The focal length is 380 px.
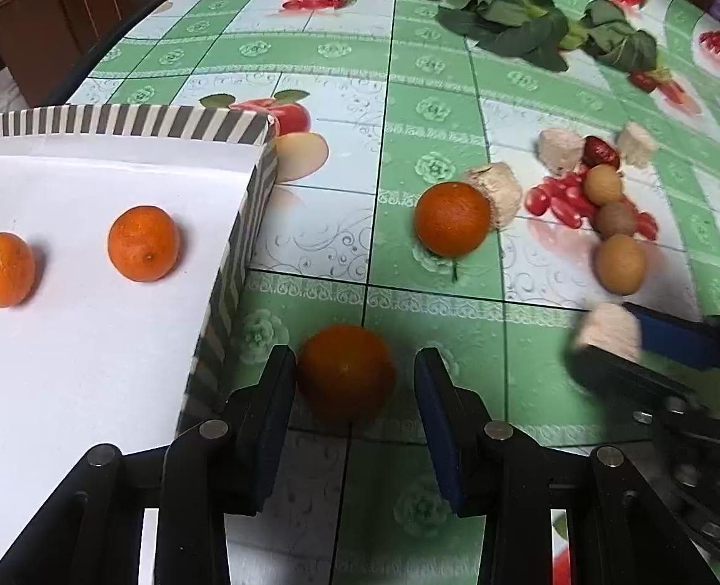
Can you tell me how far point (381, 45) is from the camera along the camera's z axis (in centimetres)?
23.4

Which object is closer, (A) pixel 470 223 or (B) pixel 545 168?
(A) pixel 470 223

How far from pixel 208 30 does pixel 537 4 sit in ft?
0.949

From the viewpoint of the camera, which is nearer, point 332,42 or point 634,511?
point 634,511

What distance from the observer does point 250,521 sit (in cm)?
11.2

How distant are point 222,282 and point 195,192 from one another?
0.073 meters

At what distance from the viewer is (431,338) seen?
14.7 cm

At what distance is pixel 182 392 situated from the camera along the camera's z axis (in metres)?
0.127

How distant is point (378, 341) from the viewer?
0.406 ft

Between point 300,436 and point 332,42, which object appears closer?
point 300,436

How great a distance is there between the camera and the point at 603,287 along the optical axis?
16.0 centimetres

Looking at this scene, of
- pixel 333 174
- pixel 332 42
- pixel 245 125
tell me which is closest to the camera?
pixel 245 125

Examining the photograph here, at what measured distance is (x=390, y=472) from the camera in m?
0.124

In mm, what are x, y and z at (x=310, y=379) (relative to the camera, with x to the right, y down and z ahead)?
(-15, 27, 116)

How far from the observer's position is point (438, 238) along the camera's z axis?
145 millimetres

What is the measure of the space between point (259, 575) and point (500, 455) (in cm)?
9.6

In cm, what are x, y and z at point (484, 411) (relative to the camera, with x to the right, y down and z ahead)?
(3.1, 3.0, 8.9)

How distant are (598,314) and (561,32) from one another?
0.867 ft

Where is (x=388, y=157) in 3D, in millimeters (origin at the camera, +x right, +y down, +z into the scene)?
(14, -68, 185)

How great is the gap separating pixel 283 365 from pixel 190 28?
1.003 ft

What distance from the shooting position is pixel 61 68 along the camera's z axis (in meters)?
0.882

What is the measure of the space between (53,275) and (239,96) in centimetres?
14.7

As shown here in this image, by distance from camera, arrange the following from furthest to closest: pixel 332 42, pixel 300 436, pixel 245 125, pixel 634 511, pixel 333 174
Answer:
pixel 332 42
pixel 333 174
pixel 245 125
pixel 300 436
pixel 634 511
